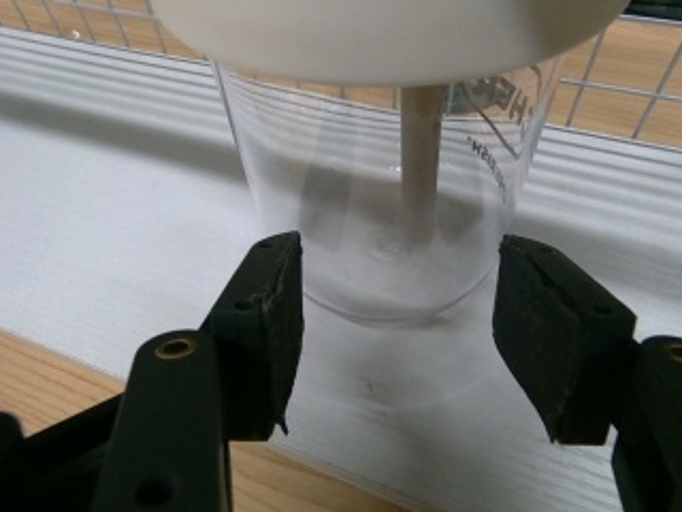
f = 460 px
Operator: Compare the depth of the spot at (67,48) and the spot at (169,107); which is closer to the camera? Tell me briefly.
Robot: Going with the spot at (169,107).
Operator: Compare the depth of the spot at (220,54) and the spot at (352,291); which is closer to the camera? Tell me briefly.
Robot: Going with the spot at (220,54).
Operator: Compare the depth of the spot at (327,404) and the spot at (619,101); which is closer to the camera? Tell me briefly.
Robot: Going with the spot at (327,404).
